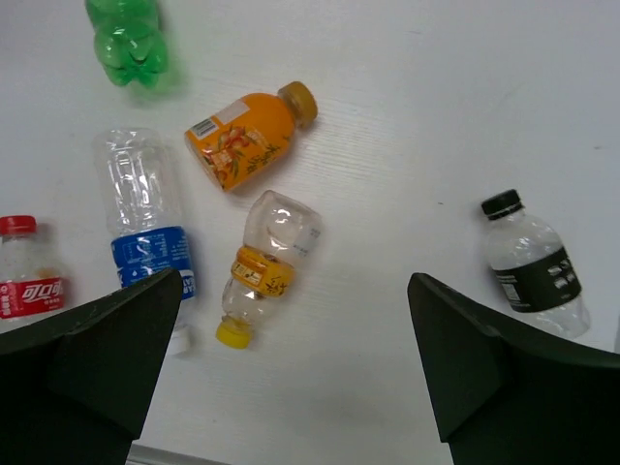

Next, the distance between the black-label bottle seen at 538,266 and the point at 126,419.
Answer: 32.8 cm
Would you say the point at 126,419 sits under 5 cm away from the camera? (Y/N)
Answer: N
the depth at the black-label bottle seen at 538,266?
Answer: 32.1 cm
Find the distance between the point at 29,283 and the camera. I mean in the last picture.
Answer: 35.5 cm
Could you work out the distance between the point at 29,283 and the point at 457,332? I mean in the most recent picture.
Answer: 39.8 cm
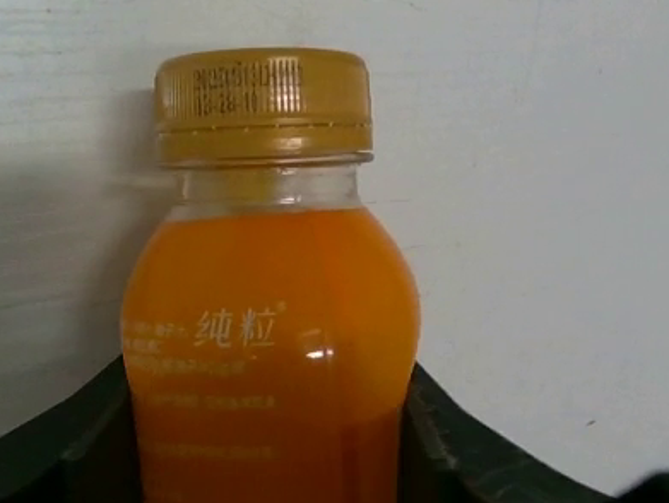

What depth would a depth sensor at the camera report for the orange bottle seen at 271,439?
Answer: 10.3 cm
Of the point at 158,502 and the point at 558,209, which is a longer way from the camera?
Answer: The point at 558,209
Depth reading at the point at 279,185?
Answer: 11.4 cm
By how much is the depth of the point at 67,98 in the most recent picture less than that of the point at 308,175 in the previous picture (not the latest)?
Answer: 25.4 cm
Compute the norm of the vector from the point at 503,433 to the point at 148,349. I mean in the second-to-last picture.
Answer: 10.2 cm
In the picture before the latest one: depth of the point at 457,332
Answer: 10.1 cm
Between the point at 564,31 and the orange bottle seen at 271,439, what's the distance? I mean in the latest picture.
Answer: 16.4 cm
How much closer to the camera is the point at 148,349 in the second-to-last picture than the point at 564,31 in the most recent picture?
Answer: 8.9 cm
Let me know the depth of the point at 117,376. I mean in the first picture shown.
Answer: 10.2 cm
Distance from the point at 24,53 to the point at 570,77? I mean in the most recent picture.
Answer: 16.0 cm
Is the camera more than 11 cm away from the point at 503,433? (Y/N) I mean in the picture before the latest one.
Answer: N
